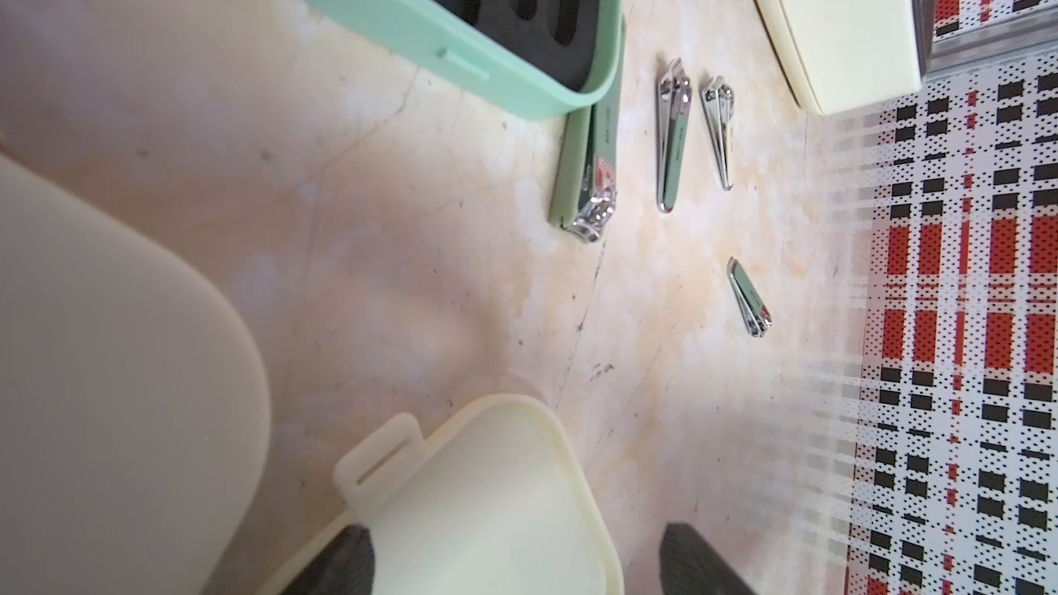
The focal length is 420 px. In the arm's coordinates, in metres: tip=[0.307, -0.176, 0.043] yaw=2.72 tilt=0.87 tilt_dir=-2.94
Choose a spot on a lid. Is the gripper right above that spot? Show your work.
Lid: at (486, 542)
Where the gripper would land: (439, 505)
Offset right in the picture ≈ 0.017 m
Offset up in the picture ≈ -0.016 m
Picture right, in the arm's axes = (cos(yaw), sin(yaw)) = (cos(2.72), sin(2.72)) = (-0.912, 0.409)
Picture up, in the arm's axes = (-sin(yaw), cos(yaw)) = (-0.409, -0.912)
Move = offset right * picture right + offset up * picture up = 0.017 * (-0.912, 0.409) + (-0.016) * (-0.409, -0.912) = (-0.009, 0.022) m
Goal = tip + move = (0.307, -0.176) + (-0.009, 0.022) = (0.298, -0.154) m
Distance to move = sqrt((-0.009)^2 + 0.022^2) = 0.024 m
Lined up (within 0.02 m)? 0.024 >= 0.02, so no
